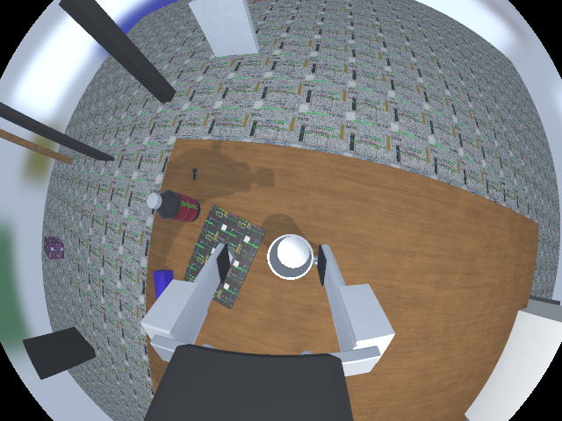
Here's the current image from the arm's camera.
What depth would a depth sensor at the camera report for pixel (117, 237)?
124.2 cm

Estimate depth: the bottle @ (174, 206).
34.7 cm

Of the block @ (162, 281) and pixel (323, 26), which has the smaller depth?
the block @ (162, 281)

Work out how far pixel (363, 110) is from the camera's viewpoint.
112.8 cm

